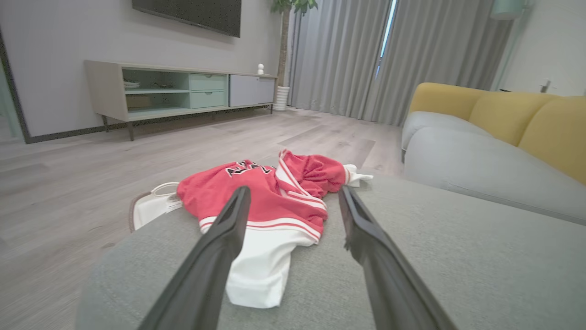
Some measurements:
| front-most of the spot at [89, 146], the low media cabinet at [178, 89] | the spot at [89, 146] |
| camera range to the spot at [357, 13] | 3.24 m |
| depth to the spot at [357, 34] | 3.31 m |
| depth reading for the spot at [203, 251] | 0.07 m |
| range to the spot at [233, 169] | 0.36 m |
